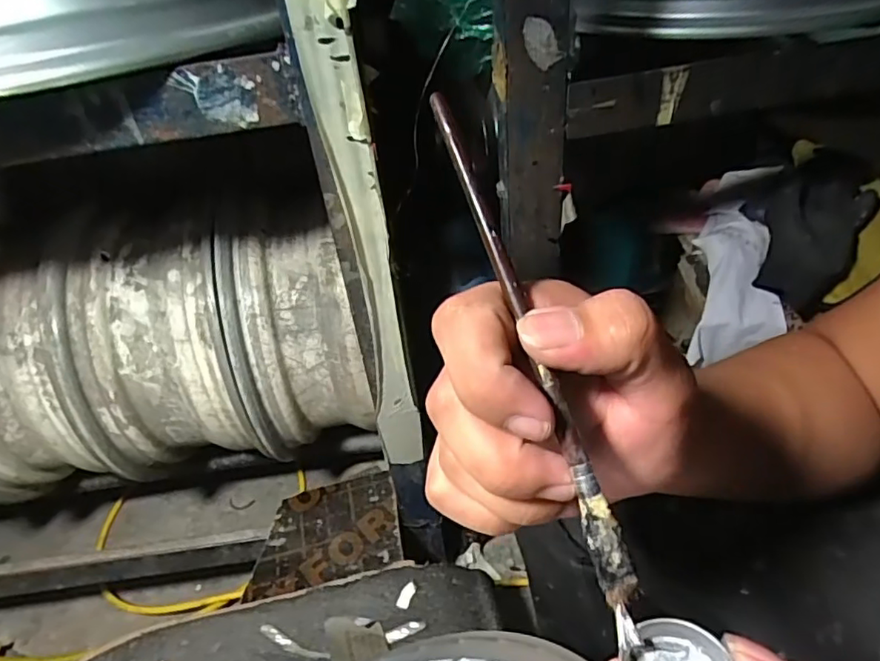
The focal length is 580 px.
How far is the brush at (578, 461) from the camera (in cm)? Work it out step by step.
Opposite edges: (443, 98), (624, 604)
Real size parallel to the image plane ≈ 16.4 cm
Apparent size = sqrt((624 - 443)^2 + (604 - 98)^2) = 537 px
Depth = focal length * real size / apparent size = 580 * 16.4 / 537 = 17.7 cm
